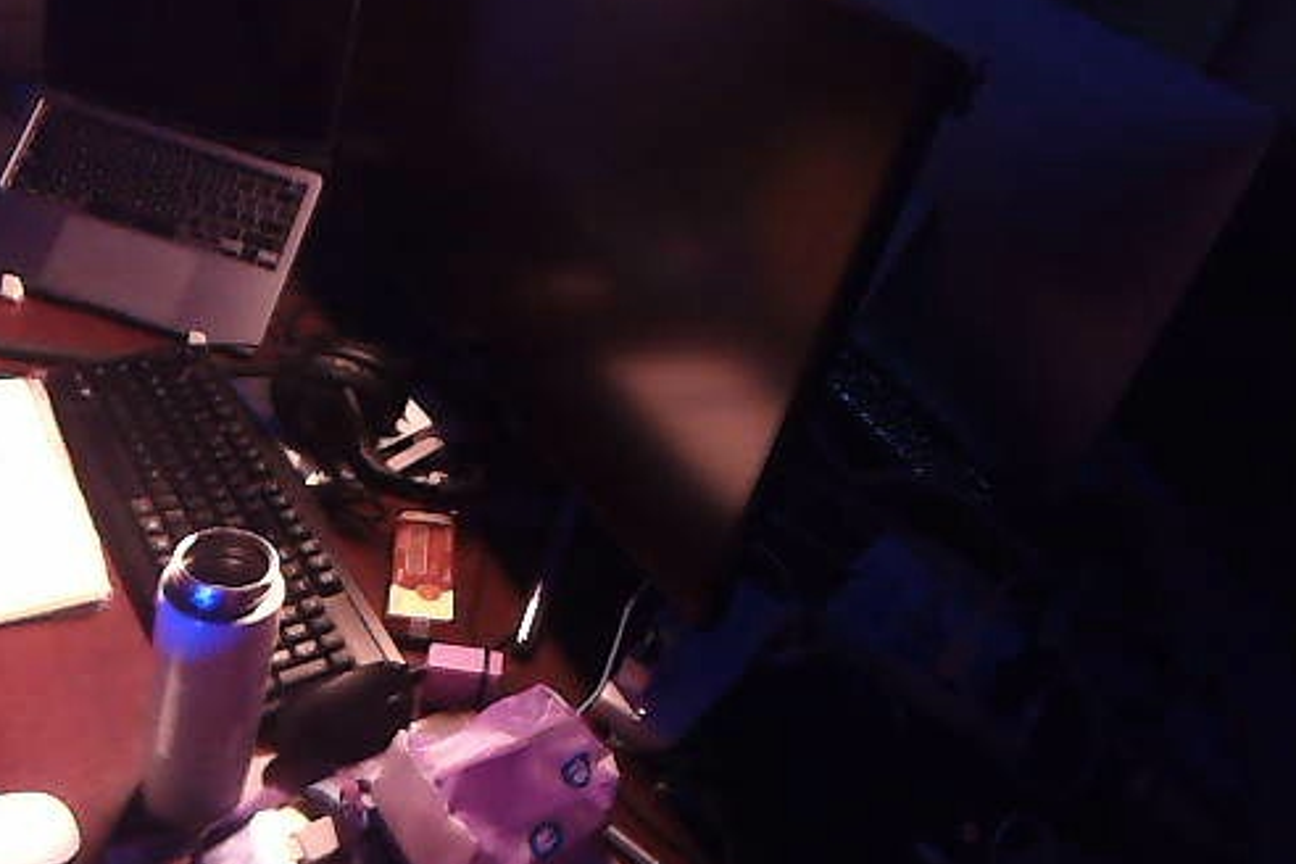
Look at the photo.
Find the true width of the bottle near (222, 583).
About 6.1 cm.
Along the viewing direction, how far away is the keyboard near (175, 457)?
About 101.5 cm.
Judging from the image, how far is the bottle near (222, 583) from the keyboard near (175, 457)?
About 36.3 cm.
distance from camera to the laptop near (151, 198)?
About 124.8 cm.
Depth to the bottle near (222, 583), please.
About 69.3 cm.
